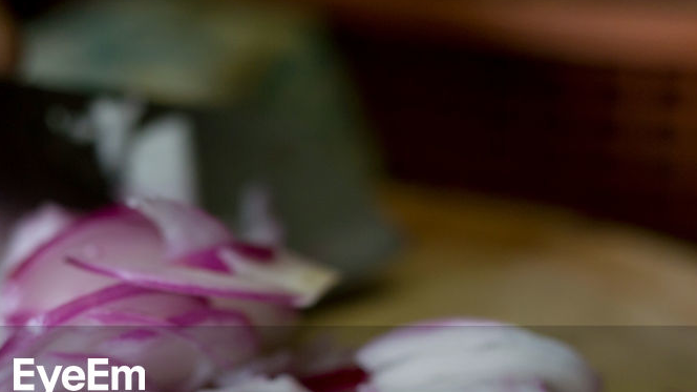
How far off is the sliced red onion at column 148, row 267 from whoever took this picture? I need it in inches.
About 10.1 in
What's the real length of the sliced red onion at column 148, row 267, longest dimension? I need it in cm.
About 5.5 cm
